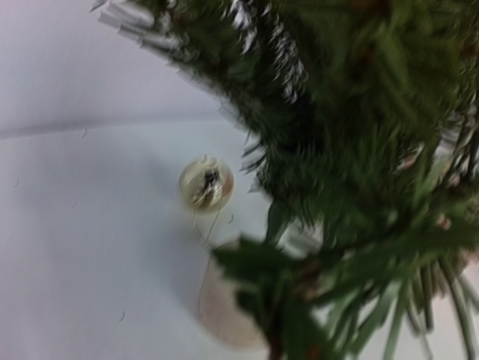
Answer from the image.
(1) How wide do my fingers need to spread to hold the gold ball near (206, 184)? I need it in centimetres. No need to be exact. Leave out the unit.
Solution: 6
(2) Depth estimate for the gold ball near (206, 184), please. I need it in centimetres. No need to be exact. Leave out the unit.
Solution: 32
